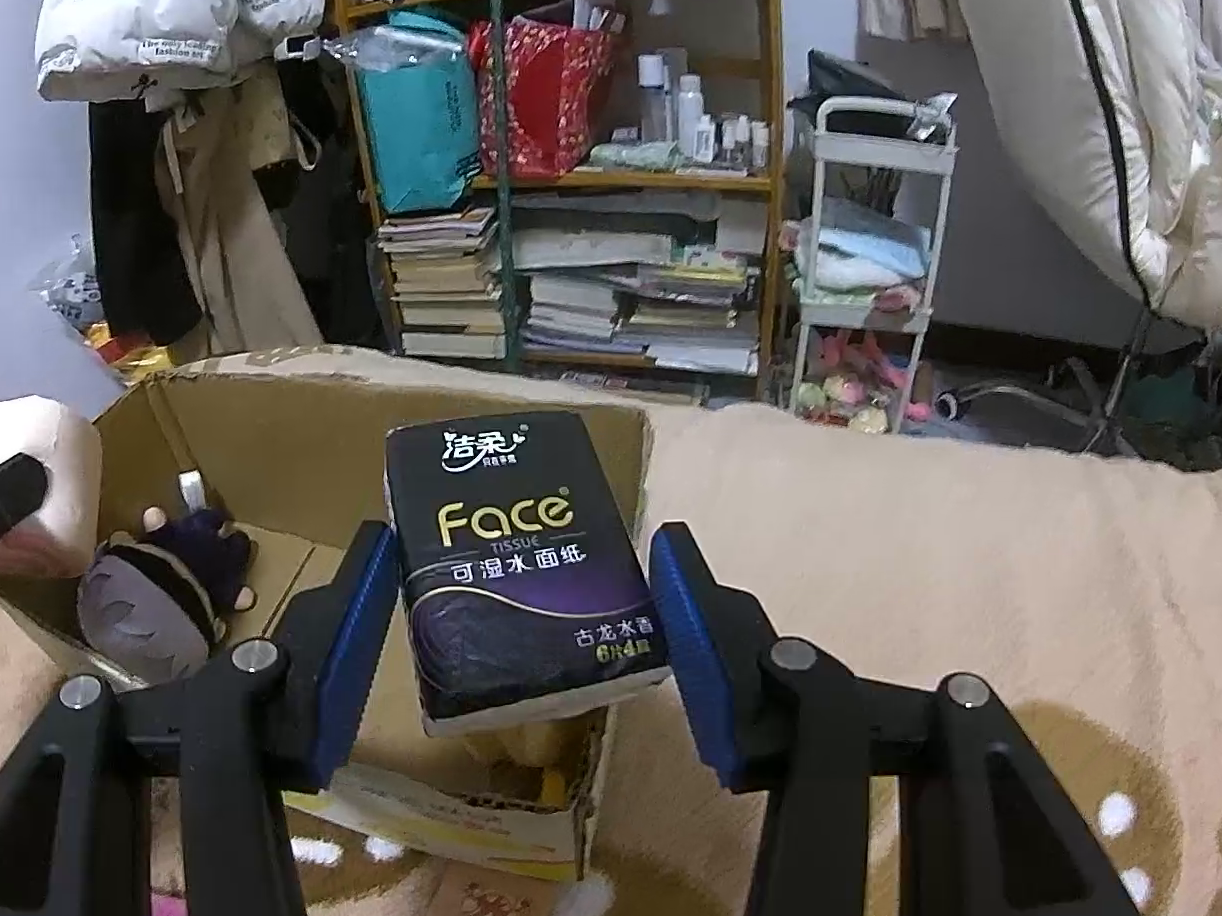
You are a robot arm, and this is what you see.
Applying a synthetic depth-of-field filter focused right near the lens, which would lose more detail, the dark Face tissue pack or the white trolley?
The white trolley

If you swept your eyes down from the top edge of the picture, which of the white trolley or the dark Face tissue pack would you come to first?
The white trolley

Looking at this photo directly, which side of the picture is the white trolley on, left or right?
Right

If I nudge the white trolley away from the dark Face tissue pack, which way does it travel in the photo, left or right?
Right

Suppose one were moved onto the camera's line of sight to the other, both keeping their distances. Which of the white trolley or the dark Face tissue pack would be blocked?
The white trolley

